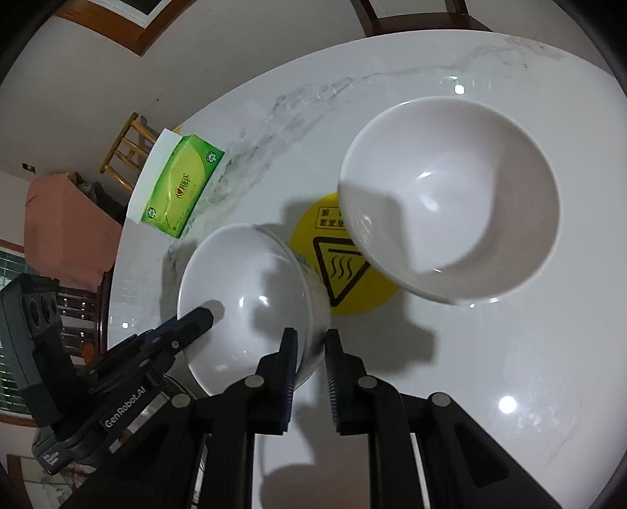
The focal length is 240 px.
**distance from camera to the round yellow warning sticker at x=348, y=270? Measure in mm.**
about 172 mm

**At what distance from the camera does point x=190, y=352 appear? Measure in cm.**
about 15.5 cm

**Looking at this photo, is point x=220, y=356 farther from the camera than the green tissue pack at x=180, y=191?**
no

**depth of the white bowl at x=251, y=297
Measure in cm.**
about 18.4 cm

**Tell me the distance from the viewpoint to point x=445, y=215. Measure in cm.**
about 14.3 cm

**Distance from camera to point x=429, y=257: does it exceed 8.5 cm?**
yes

